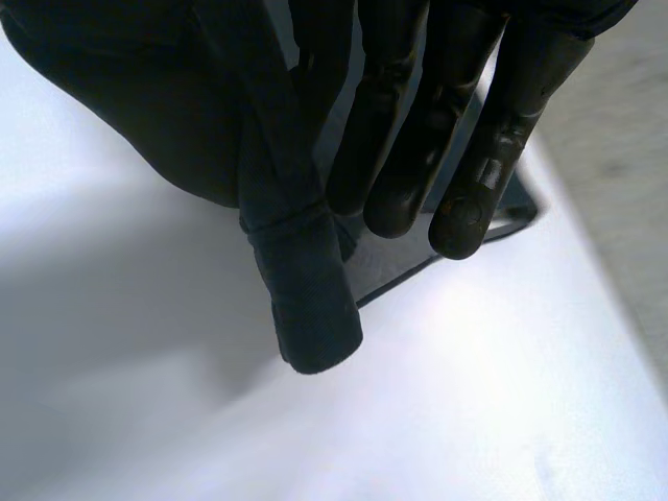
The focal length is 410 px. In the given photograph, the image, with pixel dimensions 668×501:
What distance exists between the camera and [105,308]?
0.524 feet

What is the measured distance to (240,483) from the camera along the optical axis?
0.17m

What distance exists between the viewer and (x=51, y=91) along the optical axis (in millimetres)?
176

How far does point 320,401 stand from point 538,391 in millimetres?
225

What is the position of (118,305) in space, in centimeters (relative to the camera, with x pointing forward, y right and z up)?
(16.2, -8.4, -2.3)

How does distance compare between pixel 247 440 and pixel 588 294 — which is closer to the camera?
pixel 247 440

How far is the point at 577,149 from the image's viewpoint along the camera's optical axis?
0.59 metres

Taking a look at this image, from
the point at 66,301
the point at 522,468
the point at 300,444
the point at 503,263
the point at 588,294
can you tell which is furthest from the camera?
the point at 588,294

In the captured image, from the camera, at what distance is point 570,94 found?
22.97 inches

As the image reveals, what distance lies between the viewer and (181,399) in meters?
0.16

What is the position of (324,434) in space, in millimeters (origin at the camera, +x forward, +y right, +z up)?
(198, -3, -91)

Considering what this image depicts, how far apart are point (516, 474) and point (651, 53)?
0.54 meters

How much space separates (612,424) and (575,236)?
0.26 meters

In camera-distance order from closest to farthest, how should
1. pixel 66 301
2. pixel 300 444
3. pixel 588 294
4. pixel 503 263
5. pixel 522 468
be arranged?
pixel 66 301
pixel 300 444
pixel 522 468
pixel 503 263
pixel 588 294

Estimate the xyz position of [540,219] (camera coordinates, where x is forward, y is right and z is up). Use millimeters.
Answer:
(496, 254, 33)

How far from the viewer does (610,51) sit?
0.54 meters

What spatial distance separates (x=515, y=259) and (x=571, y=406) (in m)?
0.14

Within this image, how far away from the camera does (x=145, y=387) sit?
0.519 ft

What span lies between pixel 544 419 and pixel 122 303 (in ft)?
1.07

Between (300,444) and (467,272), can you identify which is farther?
(467,272)

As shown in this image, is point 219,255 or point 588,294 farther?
point 588,294

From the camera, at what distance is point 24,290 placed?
0.485 feet

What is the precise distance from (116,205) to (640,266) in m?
0.65
